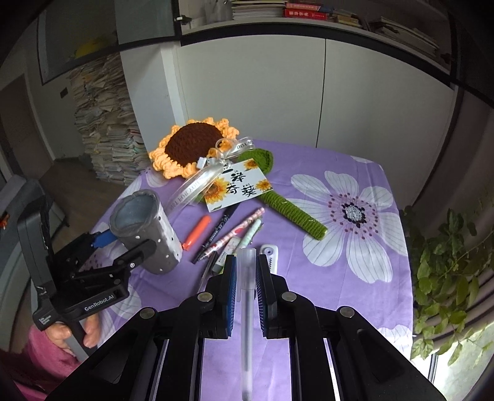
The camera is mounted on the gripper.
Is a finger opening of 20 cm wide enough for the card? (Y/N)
Y
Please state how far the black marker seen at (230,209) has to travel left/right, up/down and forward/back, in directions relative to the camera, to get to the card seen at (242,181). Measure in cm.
2.0 cm to the right, 4.7 cm up, 0.9 cm forward
